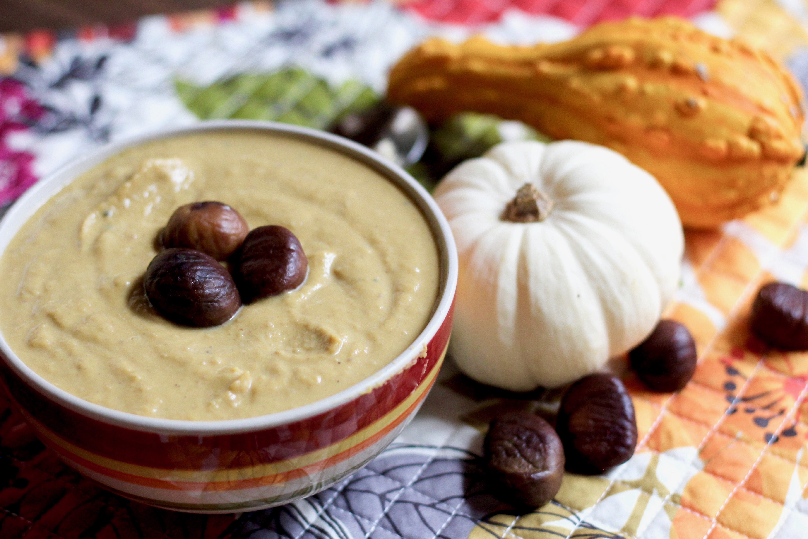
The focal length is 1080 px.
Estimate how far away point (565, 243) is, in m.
0.321
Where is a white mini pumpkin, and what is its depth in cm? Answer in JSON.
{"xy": [556, 259], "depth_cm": 31.6}
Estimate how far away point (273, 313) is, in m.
0.275
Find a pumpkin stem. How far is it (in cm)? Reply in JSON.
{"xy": [527, 206], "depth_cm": 32.9}
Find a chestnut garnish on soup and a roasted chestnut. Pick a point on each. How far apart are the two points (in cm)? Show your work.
Chestnut garnish on soup: pixel (191, 288), depth ~ 26.6 cm
Roasted chestnut: pixel (596, 424), depth ~ 30.3 cm
Gap in the image plane ~ 11.3 cm
Depth gap = 30.3 - 26.6 = 3.7 cm
Distance = sqrt(gap in the image plane**2 + depth gap**2) = sqrt(11.3**2 + 3.7**2) = 11.9 cm
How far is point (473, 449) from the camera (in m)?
0.311
